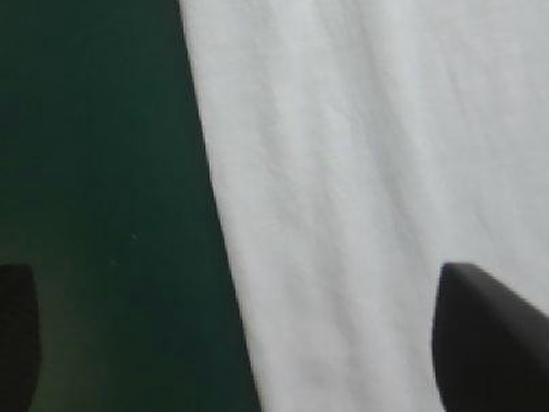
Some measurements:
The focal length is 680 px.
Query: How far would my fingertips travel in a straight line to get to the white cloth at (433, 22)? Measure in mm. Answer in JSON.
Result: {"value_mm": 200}
